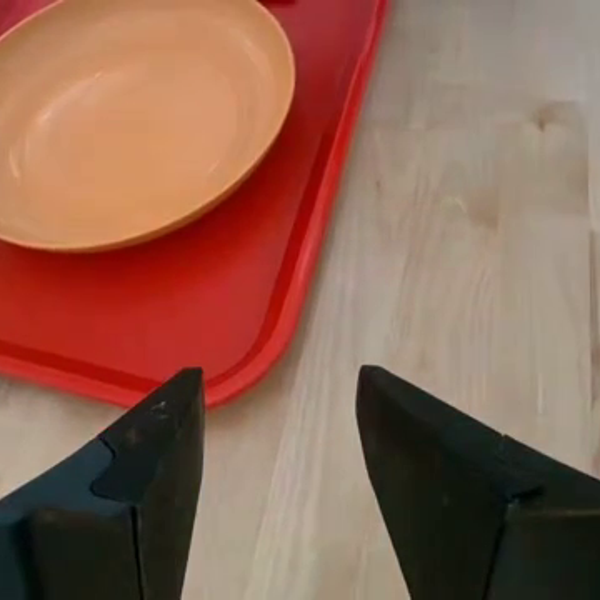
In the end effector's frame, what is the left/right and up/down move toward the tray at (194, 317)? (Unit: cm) left: 3.3, then down: 5.8
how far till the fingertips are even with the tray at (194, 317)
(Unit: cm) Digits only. 19.5
